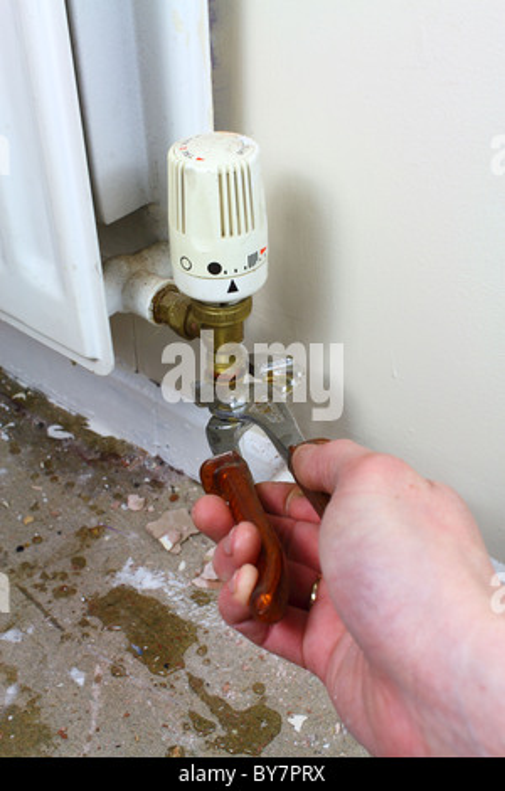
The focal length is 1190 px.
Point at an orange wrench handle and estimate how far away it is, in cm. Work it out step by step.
Position in the image: (251, 510)
Endpoints: (223, 455), (281, 616)
Size in pixels = sqrt((281 - 223)^2 + (616 - 455)^2) = 171 px
Real size ≈ 8.3 cm
Distance = focal length * real size / size in pixels = 1190 * 8.3 / 171 = 57.8 cm
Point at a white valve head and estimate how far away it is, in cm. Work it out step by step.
Position in the image: (217, 217)
Endpoints: (212, 133), (221, 302)
Size in pixels = sqrt((221 - 212)^2 + (302 - 133)^2) = 169 px
Real size ≈ 8.2 cm
Distance = focal length * real size / size in pixels = 1190 * 8.2 / 169 = 57.7 cm
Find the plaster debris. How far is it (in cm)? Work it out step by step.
Position in the image: (172, 529)
Endpoints: (154, 537), (191, 520)
Size in pixels = sqrt((191 - 154)^2 + (537 - 520)^2) = 41 px
Real size ≈ 2.7 cm
Distance = focal length * real size / size in pixels = 1190 * 2.7 / 41 = 78.4 cm
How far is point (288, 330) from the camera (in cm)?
68.7
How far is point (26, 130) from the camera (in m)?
0.61
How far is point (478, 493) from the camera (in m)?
0.65
